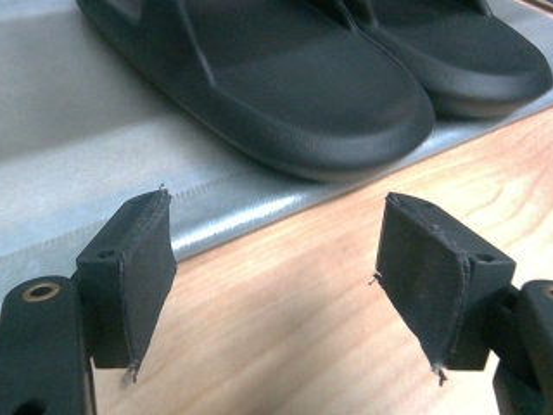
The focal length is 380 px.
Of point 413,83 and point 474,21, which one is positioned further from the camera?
point 474,21

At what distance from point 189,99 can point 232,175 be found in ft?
0.122

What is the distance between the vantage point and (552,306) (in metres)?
0.060

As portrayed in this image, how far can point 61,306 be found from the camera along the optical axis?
5.9 centimetres

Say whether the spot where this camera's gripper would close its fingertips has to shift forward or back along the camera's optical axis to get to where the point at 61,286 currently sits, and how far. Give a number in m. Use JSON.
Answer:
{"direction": "back", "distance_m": 0.050}

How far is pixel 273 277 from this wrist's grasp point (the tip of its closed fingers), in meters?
0.031

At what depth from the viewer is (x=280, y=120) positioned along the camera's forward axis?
14.2 cm

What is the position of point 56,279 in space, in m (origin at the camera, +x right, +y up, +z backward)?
(-0.041, -0.013, -0.065)

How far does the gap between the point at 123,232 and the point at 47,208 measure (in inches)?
3.57

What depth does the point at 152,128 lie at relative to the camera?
7.09 inches

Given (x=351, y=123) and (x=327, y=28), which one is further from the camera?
(x=327, y=28)

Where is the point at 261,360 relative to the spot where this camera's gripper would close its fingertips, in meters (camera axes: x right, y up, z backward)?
(-0.004, -0.041, -0.005)

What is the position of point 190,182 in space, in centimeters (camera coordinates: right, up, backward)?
(-3.7, 1.1, -16.0)

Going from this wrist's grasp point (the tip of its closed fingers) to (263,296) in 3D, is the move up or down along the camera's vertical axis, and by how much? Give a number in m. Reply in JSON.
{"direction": "down", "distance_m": 0.024}

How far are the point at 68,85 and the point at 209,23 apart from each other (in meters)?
0.086

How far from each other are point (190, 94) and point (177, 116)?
0.114 feet

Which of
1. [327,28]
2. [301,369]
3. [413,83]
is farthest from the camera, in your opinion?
[327,28]

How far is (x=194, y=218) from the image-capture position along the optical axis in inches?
5.76

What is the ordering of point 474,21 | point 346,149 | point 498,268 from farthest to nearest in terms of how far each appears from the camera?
point 474,21, point 346,149, point 498,268

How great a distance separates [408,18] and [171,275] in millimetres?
193

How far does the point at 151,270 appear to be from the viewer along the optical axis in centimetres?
8.1

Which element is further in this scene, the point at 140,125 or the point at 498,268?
the point at 140,125

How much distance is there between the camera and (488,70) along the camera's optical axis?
0.608ft

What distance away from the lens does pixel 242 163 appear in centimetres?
17.0

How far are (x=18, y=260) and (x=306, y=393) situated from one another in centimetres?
11.0

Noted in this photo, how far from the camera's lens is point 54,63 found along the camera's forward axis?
0.679 ft

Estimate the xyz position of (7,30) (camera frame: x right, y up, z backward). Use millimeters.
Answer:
(-173, 114, -225)
